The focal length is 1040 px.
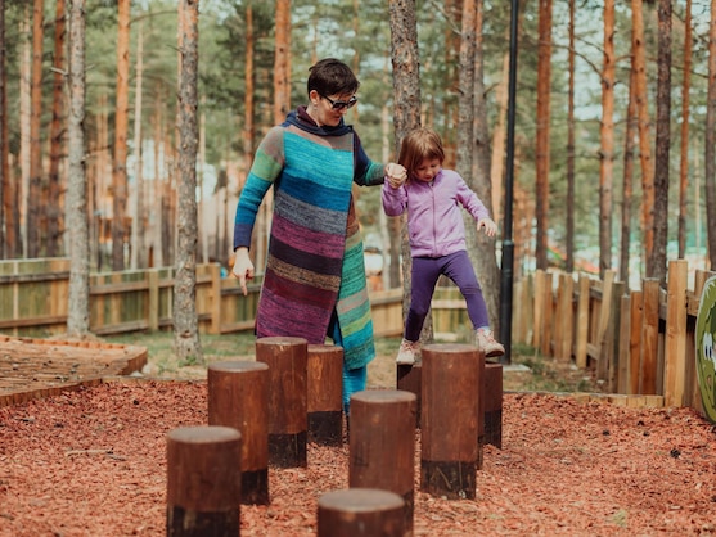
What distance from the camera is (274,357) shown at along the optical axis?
16.1 feet

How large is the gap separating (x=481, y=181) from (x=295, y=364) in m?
12.9

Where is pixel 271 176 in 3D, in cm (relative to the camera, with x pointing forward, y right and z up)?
(542, -45, 48)

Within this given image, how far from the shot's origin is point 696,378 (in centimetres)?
771

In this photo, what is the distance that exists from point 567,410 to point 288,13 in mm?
17323

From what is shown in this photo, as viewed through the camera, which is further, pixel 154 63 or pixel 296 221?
pixel 154 63

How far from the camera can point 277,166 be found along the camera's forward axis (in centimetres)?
541

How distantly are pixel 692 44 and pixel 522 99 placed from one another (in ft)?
42.7

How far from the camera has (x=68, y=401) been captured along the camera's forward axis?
758 cm

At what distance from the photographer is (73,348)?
11463 millimetres

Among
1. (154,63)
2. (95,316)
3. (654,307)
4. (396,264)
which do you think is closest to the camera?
(654,307)

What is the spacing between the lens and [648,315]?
888 cm

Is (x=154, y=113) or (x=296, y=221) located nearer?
(x=296, y=221)

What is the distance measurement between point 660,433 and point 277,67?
1784 centimetres

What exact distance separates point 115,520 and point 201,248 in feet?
176

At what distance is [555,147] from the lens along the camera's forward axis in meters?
48.9

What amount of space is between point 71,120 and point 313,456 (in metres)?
10.2

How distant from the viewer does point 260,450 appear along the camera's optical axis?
4.38 m

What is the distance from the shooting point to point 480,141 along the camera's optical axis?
16.8m

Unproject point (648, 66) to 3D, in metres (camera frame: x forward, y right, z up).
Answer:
(39.86, 11.12, 7.75)

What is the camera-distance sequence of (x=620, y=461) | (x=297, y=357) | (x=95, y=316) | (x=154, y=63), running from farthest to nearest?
1. (x=154, y=63)
2. (x=95, y=316)
3. (x=620, y=461)
4. (x=297, y=357)

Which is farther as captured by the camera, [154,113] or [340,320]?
[154,113]

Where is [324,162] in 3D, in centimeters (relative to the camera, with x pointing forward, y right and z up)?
(546, -18, 56)
